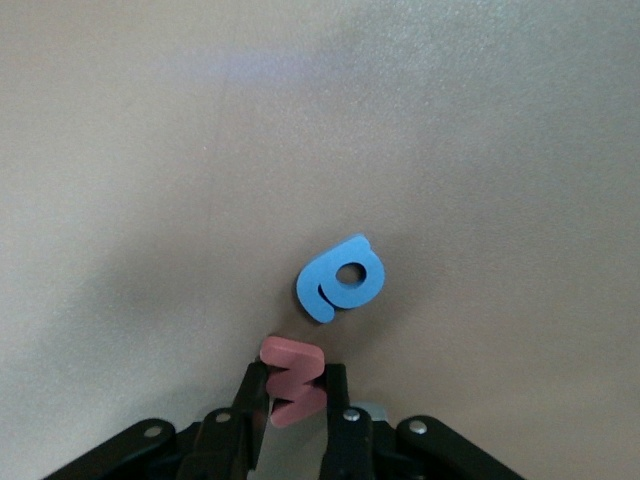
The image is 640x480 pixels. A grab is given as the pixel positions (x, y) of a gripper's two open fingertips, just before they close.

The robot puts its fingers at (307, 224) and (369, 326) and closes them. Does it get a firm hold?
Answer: Yes

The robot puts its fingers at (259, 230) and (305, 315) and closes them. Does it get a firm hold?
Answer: No

